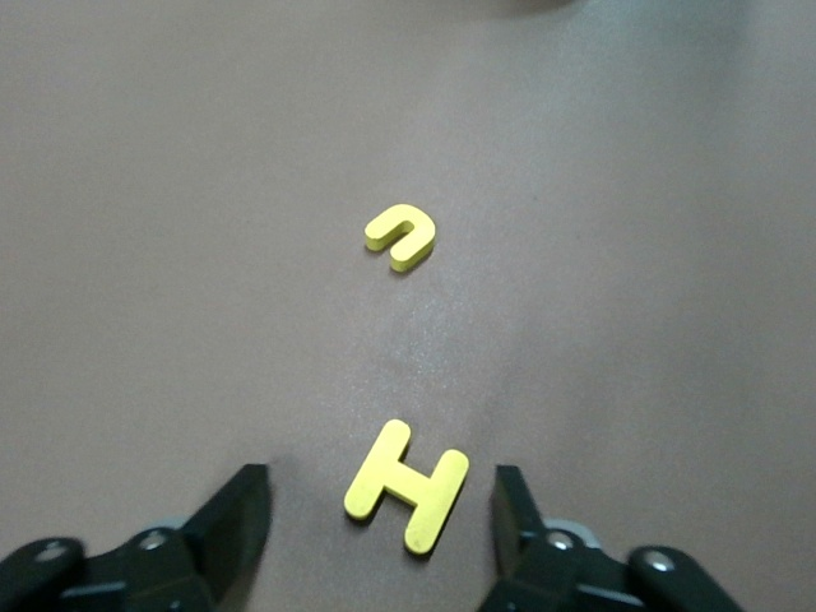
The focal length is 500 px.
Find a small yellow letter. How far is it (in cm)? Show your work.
Location: (400, 236)
Endpoints: (377, 215), (426, 256)
Size in the image = sqrt((426 - 377)**2 + (256 - 215)**2) = 64 px
Real size ~ 2.6 cm
Distance = focal length * real size / size in the image = 500 * 2.6 / 64 = 20.3 cm
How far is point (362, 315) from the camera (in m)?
0.186
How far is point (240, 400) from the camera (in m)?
0.169
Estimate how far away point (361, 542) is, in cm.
14.9
